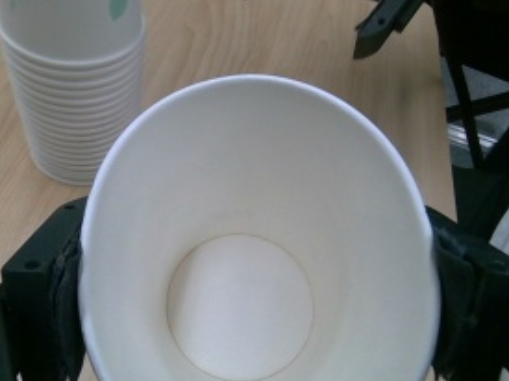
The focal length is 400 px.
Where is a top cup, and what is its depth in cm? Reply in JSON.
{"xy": [71, 26], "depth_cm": 17.1}
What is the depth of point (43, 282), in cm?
6.6
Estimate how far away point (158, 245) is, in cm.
10.9
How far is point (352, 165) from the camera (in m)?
0.088
